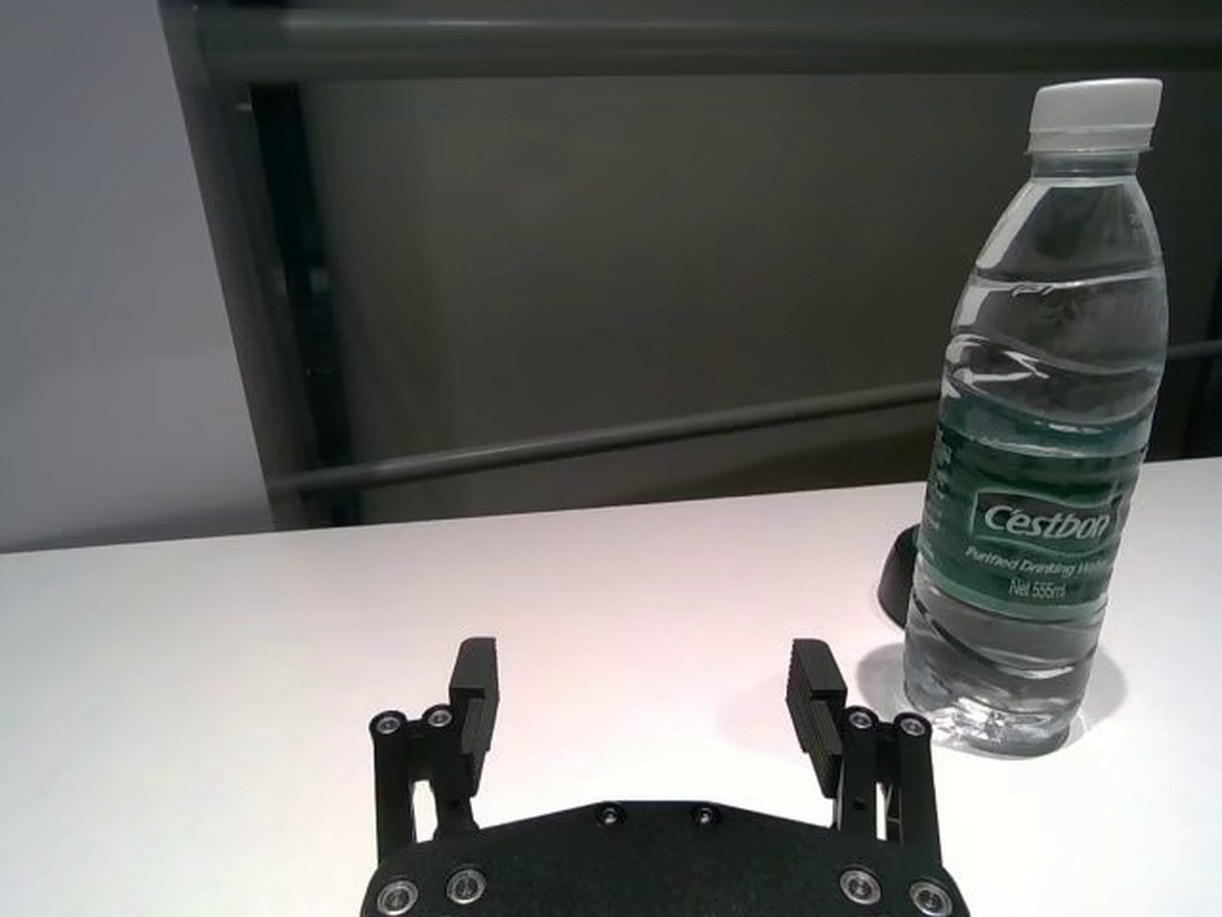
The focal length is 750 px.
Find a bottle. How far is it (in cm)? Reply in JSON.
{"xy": [1058, 333], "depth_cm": 21.8}
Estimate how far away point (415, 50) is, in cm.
54.4
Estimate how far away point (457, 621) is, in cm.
36.9
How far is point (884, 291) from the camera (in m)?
0.985
